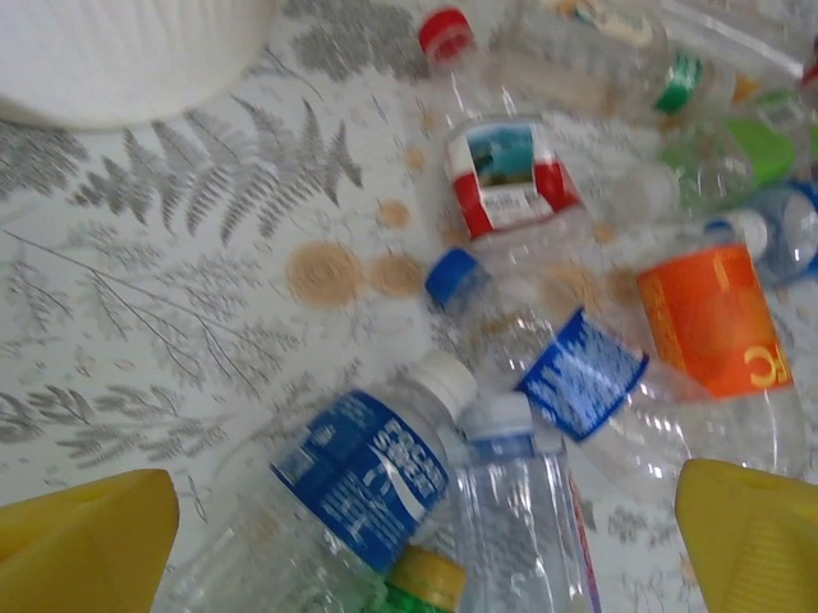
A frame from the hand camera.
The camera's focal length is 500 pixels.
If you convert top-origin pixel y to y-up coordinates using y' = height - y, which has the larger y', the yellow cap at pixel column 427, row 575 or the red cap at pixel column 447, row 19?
The red cap.
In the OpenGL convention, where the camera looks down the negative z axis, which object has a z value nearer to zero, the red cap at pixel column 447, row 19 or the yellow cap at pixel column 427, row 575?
The yellow cap.
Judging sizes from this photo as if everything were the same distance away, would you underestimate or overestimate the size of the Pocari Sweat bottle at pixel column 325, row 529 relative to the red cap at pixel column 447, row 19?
Overestimate.
